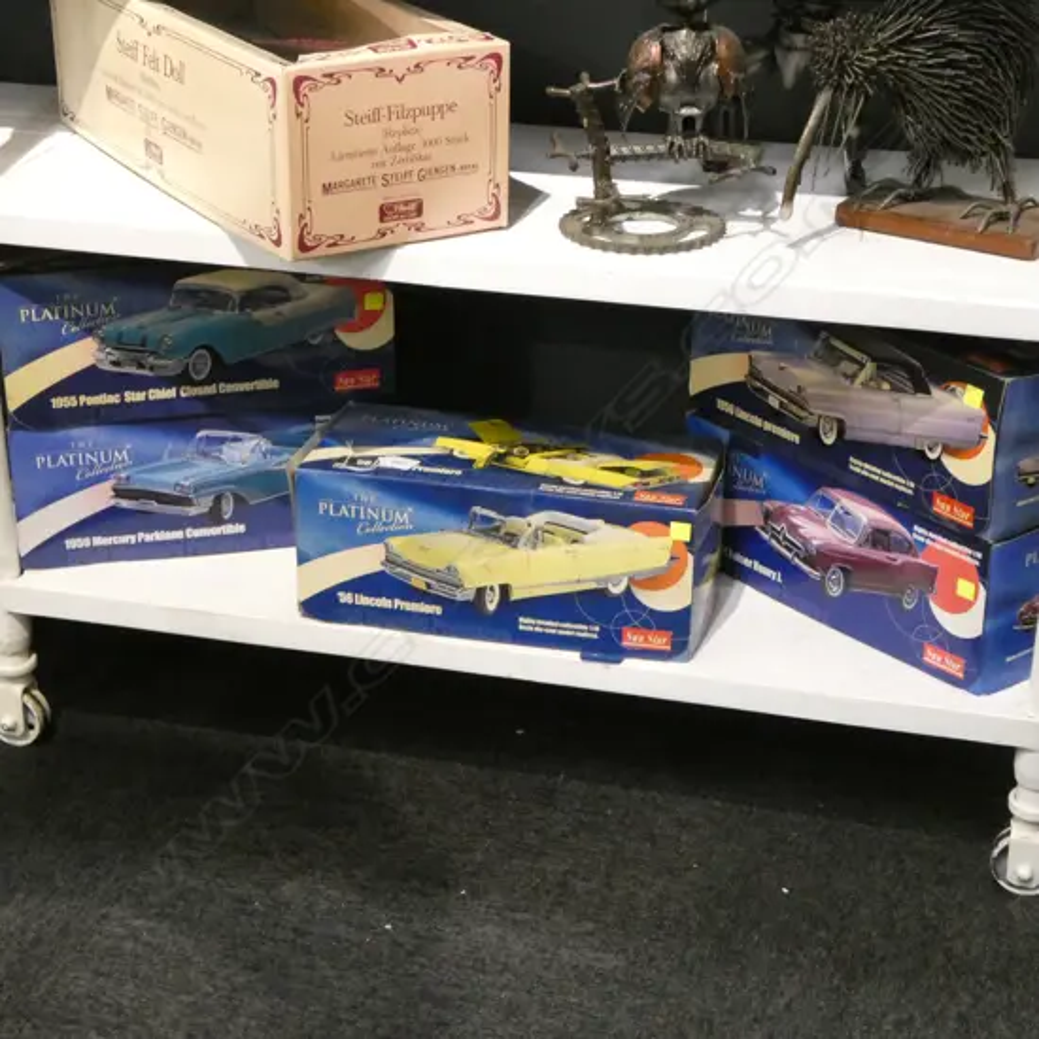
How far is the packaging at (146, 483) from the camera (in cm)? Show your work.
Opposite edges: (7, 444), (323, 422)
Real size ~ 30.4 cm
Size in the image = sqrt((323 - 7)**2 + (444 - 422)**2) = 317 px
Focal length ~ 2440 px
Depth = focal length * real size / size in the image = 2440 * 30.4 / 317 = 234.0 cm
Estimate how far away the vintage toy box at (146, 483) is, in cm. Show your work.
Opposite edges: (7, 444), (323, 422)
Real size ~ 30.4 cm
Size in the image = sqrt((323 - 7)**2 + (444 - 422)**2) = 317 px
Depth = focal length * real size / size in the image = 2440 * 30.4 / 317 = 234.0 cm
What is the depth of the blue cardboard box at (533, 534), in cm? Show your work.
Opposite edges: (292, 507), (720, 561)
Real size ~ 39.9 cm
Size in the image = sqrt((720 - 292)**2 + (561 - 507)**2) = 431 px
Depth = focal length * real size / size in the image = 2440 * 39.9 / 431 = 225.9 cm
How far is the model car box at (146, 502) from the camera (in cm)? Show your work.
Opposite edges: (7, 445), (323, 422)
Real size ~ 30.4 cm
Size in the image = sqrt((323 - 7)**2 + (445 - 422)**2) = 317 px
Depth = focal length * real size / size in the image = 2440 * 30.4 / 317 = 234.0 cm
